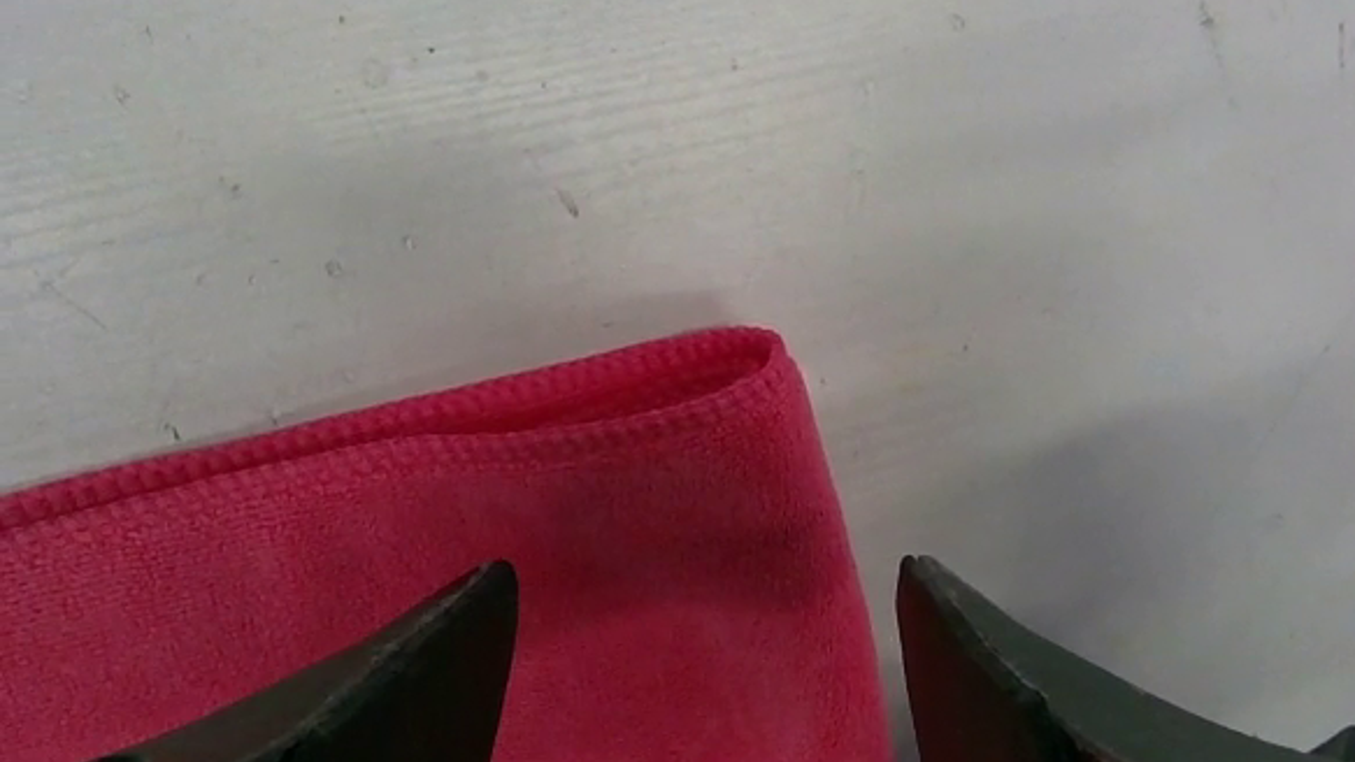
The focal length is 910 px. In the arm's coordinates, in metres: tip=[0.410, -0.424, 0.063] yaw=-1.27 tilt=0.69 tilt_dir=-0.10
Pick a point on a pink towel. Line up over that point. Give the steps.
Pink towel: at (693, 721)
Where the gripper would land: (673, 523)
Offset right in the picture ~ 0.006 m
Offset up in the picture ~ -0.046 m
Picture right, in the arm's axes = (cos(yaw), sin(yaw)) = (cos(-1.27), sin(-1.27)) = (0.296, -0.955)
Picture up, in the arm's axes = (-sin(yaw), cos(yaw)) = (0.955, 0.296)
Move = offset right * picture right + offset up * picture up = 0.006 * (0.296, -0.955) + (-0.046) * (0.955, 0.296) = (-0.042, -0.019) m
Target = tip + move = (0.410, -0.424) + (-0.042, -0.019) = (0.368, -0.443) m
Distance to move = sqrt((-0.042)**2 + (-0.019)**2) = 0.046 m
Lined up to begin with (within 0.02 m)? 0.046 >= 0.02, so no
